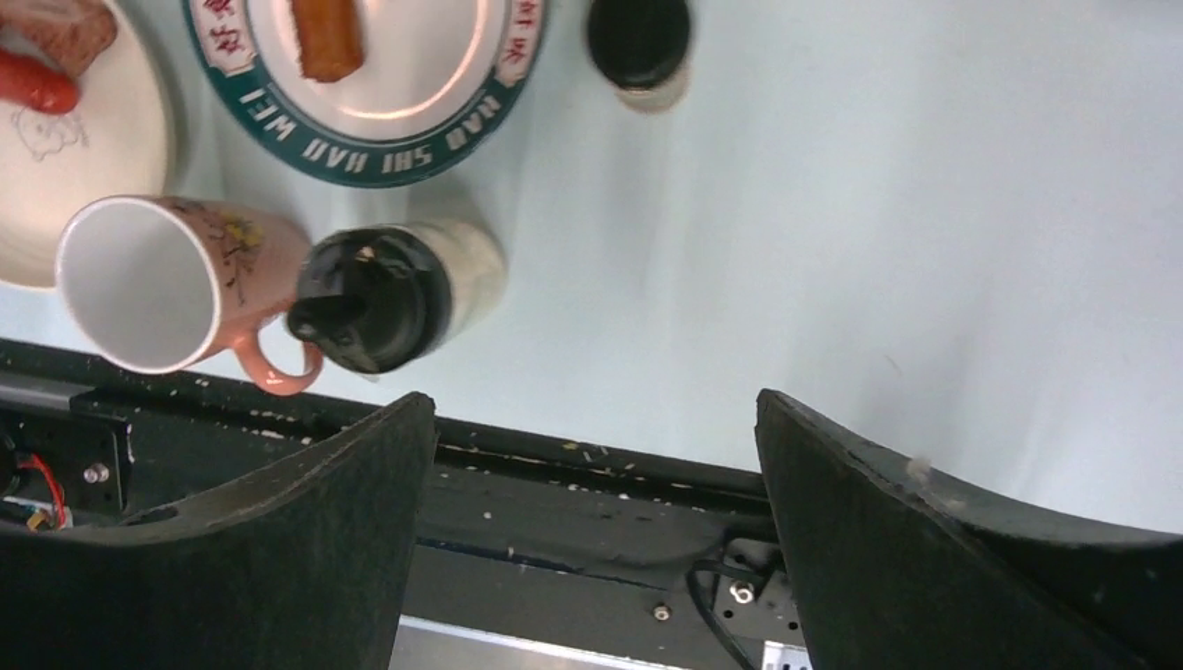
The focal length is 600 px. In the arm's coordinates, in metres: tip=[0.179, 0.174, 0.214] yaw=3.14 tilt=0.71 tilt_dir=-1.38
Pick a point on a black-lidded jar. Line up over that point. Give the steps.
Black-lidded jar: pixel (401, 285)
Where the gripper would land: (654, 299)
Offset right in the picture ≈ -0.094 m
Offset up in the picture ≈ 0.020 m
Picture right, in the arm's axes = (cos(yaw), sin(yaw)) = (cos(3.14), sin(3.14)) = (-1.000, 0.002)
Picture up, in the arm's axes = (-sin(yaw), cos(yaw)) = (-0.002, -1.000)
Move = offset right × picture right + offset up × picture up = -0.094 × (-1.000, 0.002) + 0.020 × (-0.002, -1.000) = (0.094, -0.020) m
New position = tip + move = (0.179, 0.174) + (0.094, -0.020) = (0.273, 0.154) m
Length of the move = √(0.094² + (-0.020)²) = 0.096 m
Lined up already (within 0.02 m)? 0.096 ≥ 0.02, so no
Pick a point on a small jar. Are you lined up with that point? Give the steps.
Small jar: pixel (638, 28)
Where the gripper would land: (654, 299)
Offset right in the picture ≈ 0.001 m
Offset up in the picture ≈ 0.114 m
Picture right, in the arm's axes = (cos(yaw), sin(yaw)) = (cos(3.14), sin(3.14)) = (-1.000, 0.002)
Picture up, in the arm's axes = (-sin(yaw), cos(yaw)) = (-0.002, -1.000)
Move = offset right × picture right + offset up × picture up = 0.001 × (-1.000, 0.002) + 0.114 × (-0.002, -1.000) = (-0.001, -0.114) m
New position = tip + move = (0.179, 0.174) + (-0.001, -0.114) = (0.178, 0.060) m
Length of the move = √((-0.001)² + (-0.114)²) = 0.114 m
Lined up (within 0.02 m)? 0.114 ≥ 0.02, so no
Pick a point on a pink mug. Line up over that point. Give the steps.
Pink mug: pixel (175, 268)
Where the gripper would land: (654, 299)
Offset right in the picture ≈ -0.240 m
Offset up in the picture ≈ 0.023 m
Picture right, in the arm's axes = (cos(yaw), sin(yaw)) = (cos(3.14), sin(3.14)) = (-1.000, 0.002)
Picture up, in the arm's axes = (-sin(yaw), cos(yaw)) = (-0.002, -1.000)
Move = offset right × picture right + offset up × picture up = -0.240 × (-1.000, 0.002) + 0.023 × (-0.002, -1.000) = (0.240, -0.023) m
New position = tip + move = (0.179, 0.174) + (0.240, -0.023) = (0.419, 0.151) m
Length of the move = √(0.240² + (-0.023)²) = 0.241 m
Lined up already (within 0.02 m)? 0.241 ≥ 0.02, so no
